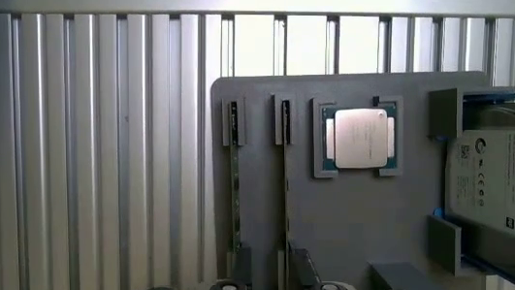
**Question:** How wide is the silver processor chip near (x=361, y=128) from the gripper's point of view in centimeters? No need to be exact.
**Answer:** about 4 cm

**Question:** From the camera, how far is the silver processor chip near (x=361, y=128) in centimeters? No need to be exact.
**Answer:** about 27 cm

